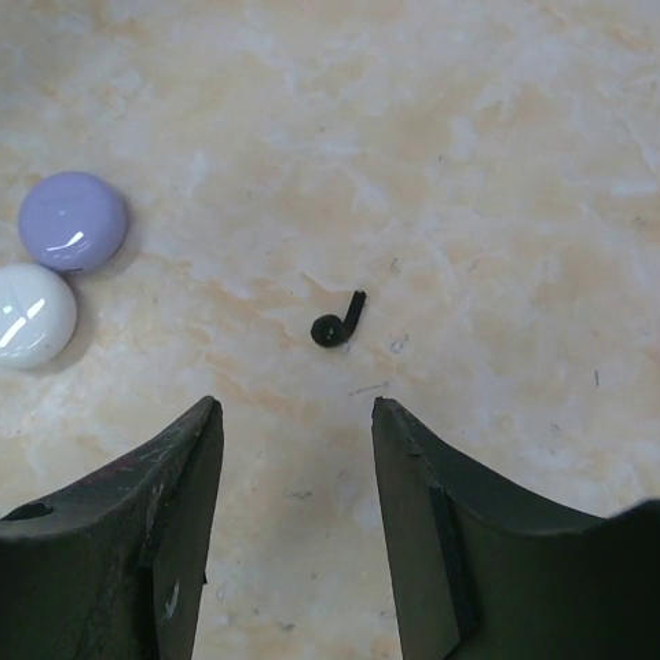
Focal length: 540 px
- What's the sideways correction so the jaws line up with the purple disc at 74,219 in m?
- For the purple disc at 74,219: 0.106 m to the left.
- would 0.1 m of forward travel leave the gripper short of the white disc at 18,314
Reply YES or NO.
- NO.
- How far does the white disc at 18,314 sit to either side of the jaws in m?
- About 0.127 m to the left.
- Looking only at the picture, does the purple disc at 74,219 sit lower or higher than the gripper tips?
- The purple disc at 74,219 is higher in the picture.
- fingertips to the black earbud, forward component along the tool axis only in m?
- 0.081 m forward.
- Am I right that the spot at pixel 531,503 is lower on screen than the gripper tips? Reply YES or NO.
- YES.
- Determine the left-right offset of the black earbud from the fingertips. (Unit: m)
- Close to 0.015 m to the right.
